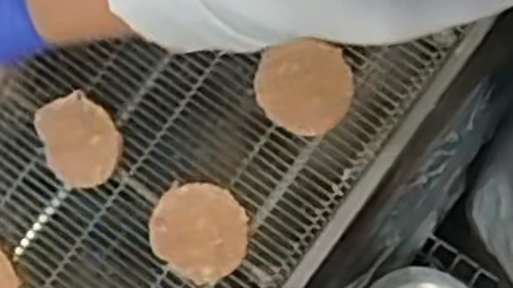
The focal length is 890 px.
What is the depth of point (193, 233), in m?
0.620
